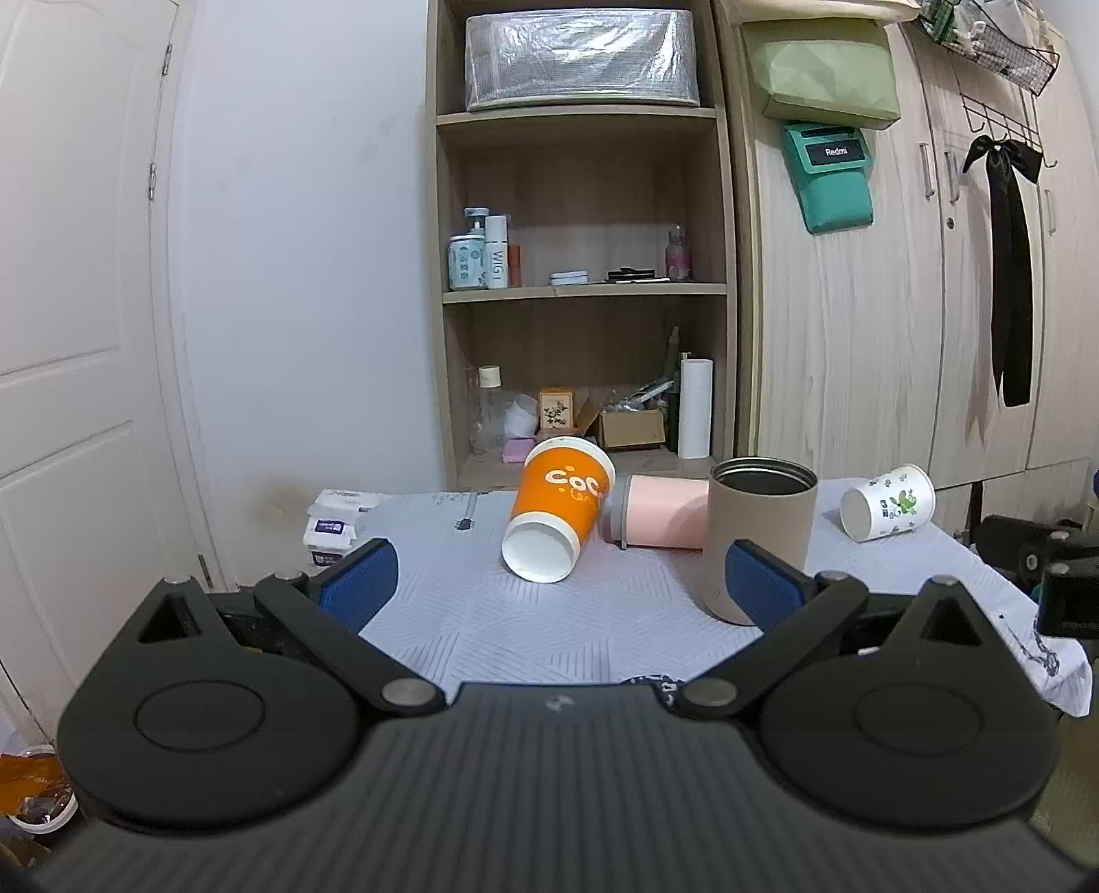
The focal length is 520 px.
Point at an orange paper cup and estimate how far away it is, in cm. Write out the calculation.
Location: (567, 481)
Edge pixels: (518, 491), (592, 527)
Span in the image = √((592 − 518)² + (527 − 491)²) = 82 px
Physical span ≈ 7.0 cm
Depth = focal length × physical span / span in the image = 520 × 7.0 / 82 = 44.4 cm
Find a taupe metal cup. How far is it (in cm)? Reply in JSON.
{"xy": [761, 500], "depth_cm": 30.3}
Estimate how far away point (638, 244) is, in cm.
105.6
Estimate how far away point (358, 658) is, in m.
0.067
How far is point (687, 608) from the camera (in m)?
0.365
